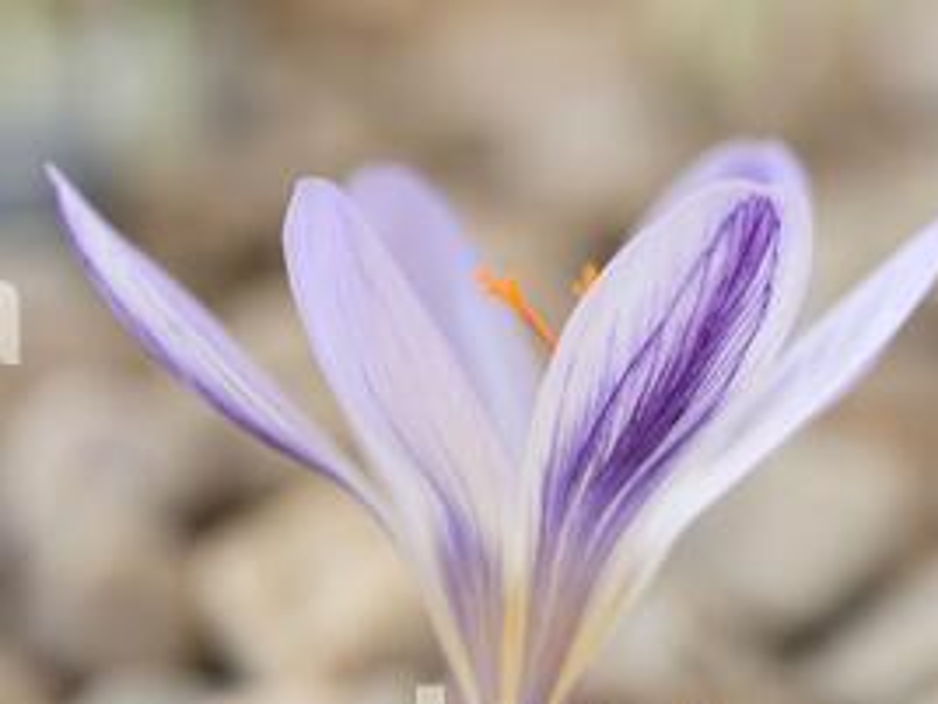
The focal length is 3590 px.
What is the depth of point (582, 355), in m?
0.225
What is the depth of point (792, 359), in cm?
23.9
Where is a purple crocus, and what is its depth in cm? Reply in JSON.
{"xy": [526, 471], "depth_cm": 23.2}
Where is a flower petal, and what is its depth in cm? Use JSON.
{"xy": [404, 408], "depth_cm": 23.1}
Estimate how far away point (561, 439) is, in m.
0.229
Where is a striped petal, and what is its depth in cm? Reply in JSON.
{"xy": [652, 380], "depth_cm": 22.8}
